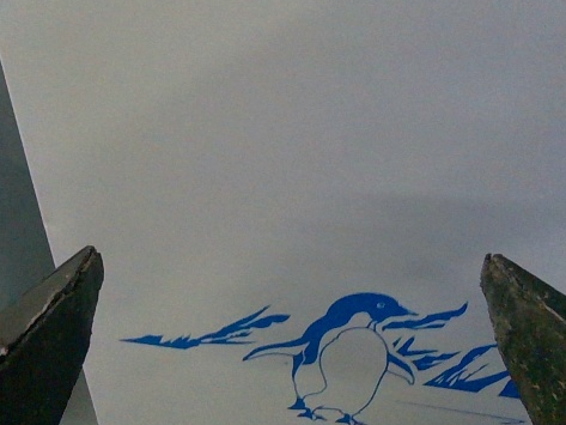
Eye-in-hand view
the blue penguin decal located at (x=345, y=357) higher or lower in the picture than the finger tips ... Lower.
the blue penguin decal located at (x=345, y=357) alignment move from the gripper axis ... Right: 5.1cm, down: 17.8cm.
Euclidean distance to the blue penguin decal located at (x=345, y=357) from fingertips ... 22.0cm.
